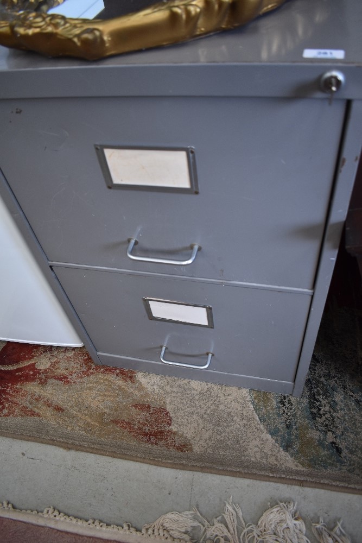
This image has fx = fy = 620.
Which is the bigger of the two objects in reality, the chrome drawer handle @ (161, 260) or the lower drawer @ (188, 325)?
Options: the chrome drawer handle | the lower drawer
the lower drawer
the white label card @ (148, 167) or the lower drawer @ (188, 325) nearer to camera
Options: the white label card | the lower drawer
the white label card
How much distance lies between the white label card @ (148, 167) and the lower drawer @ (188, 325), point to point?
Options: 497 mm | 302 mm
302 mm
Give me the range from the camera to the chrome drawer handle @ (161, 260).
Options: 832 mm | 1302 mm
832 mm
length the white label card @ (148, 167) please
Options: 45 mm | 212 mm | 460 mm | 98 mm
98 mm
